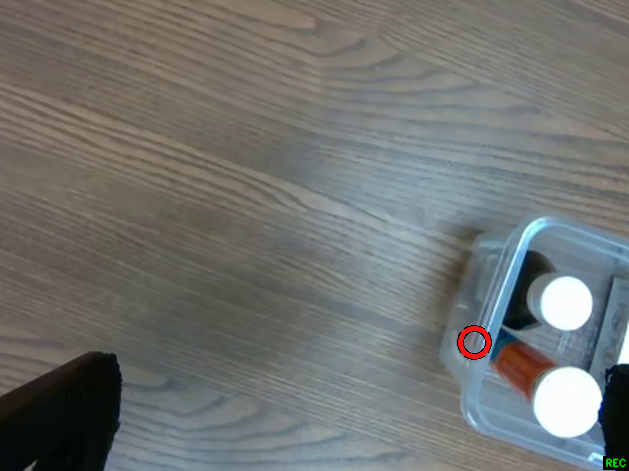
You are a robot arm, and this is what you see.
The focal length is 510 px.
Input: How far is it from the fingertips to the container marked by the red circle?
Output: roughly 23.1 centimetres
